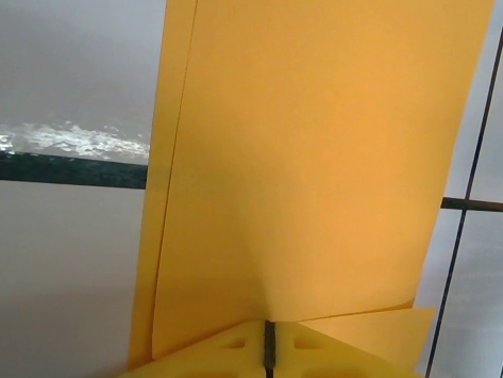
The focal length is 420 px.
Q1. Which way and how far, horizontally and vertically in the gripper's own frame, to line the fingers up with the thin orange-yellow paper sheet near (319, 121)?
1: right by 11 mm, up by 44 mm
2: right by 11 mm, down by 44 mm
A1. 1

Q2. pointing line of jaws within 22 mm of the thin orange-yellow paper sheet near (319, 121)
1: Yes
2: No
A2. 2

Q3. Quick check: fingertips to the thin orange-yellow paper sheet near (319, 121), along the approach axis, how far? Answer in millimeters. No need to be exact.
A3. 22 mm

